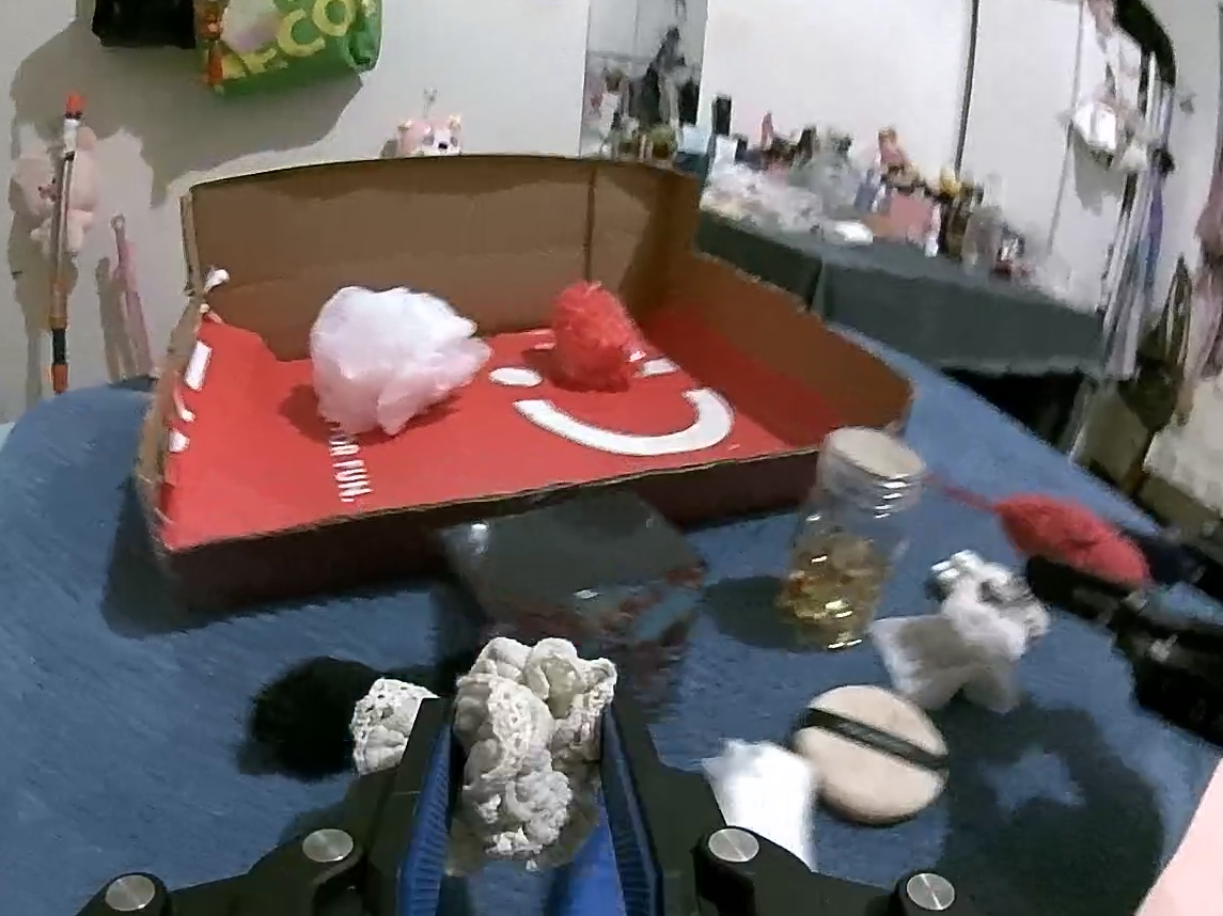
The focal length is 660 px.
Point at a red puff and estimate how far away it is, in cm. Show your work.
Position in the image: (593, 335)
Endpoints: (552, 336), (642, 336)
Span in pixels = 642 - 552 = 90 px
Real span ≈ 5.7 cm
Depth = focal length * real span / span in pixels = 660 * 5.7 / 90 = 41.8 cm
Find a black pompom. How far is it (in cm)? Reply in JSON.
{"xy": [302, 714], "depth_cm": 17.2}
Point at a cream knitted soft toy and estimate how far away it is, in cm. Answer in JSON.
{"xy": [527, 757], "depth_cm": 10.7}
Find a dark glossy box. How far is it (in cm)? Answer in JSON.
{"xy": [585, 575], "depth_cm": 16.6}
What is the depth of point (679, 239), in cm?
45.6
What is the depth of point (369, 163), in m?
0.368
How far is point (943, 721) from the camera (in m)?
0.205
